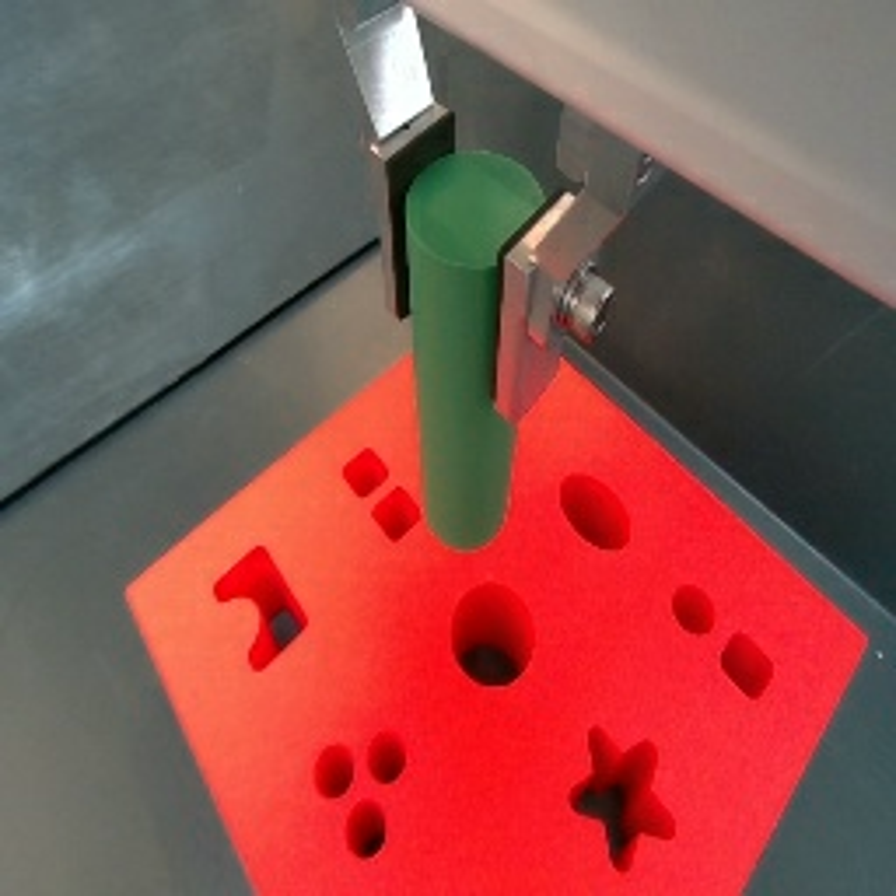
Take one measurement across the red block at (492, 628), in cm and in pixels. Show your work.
Real size ≈ 30.2 cm
Endpoints: (141, 628), (855, 628)
Size in the image = 855 − 141 = 714 px
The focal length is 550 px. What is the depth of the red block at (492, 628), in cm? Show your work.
Depth = focal length × real size / size in the image = 550 × 30.2 / 714 = 23.3 cm
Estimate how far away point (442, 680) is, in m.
0.220
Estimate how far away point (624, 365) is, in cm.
35.8
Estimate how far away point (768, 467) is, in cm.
30.6
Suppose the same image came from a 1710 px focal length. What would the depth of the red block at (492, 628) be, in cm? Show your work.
Depth = focal length × real size / size in the image = 1710 × 30.2 / 714 = 72.3 cm
